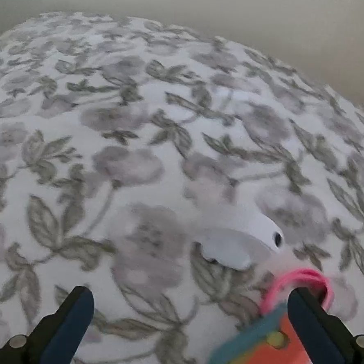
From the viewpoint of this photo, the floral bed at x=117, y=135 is 25.2cm away.
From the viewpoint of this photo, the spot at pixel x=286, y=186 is 23.1cm away.
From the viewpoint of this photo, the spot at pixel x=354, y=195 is 23.4cm away.
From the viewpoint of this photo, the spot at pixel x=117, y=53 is 36.0cm away.
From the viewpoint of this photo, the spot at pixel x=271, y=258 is 19.0cm away.
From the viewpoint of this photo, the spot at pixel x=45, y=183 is 21.5cm away.
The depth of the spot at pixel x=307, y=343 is 7.5cm.
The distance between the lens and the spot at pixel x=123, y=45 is 37.8cm.
